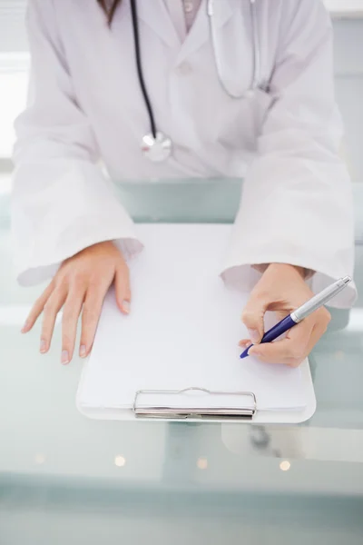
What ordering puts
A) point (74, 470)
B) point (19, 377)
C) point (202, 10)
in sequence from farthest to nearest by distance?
point (202, 10) > point (19, 377) > point (74, 470)

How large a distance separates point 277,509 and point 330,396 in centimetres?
14

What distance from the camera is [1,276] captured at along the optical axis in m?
0.74

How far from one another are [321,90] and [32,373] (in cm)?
61

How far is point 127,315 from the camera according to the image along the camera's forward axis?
58cm

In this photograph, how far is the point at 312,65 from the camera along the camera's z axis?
2.47 feet

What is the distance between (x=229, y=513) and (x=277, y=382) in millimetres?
133

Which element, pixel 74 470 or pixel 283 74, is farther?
pixel 283 74

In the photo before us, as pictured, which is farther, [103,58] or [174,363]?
[103,58]

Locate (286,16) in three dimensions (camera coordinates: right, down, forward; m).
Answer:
(0.17, -0.41, 0.76)

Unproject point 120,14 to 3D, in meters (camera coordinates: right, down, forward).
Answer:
(-0.10, -0.41, 0.75)

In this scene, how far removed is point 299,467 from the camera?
18.1 inches

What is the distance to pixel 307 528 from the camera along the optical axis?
1.38ft

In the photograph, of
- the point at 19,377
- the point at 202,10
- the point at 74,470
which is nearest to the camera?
the point at 74,470

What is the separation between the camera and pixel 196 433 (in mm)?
482

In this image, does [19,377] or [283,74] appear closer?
[19,377]

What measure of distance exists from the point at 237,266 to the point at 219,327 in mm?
114

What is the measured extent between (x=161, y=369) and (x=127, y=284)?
14cm

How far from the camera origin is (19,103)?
1.37 metres

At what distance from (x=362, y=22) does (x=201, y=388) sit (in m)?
1.11

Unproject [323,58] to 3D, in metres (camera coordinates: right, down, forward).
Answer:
(0.23, -0.34, 0.76)

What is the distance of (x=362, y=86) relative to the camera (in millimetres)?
1293

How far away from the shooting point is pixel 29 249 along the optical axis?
679 mm
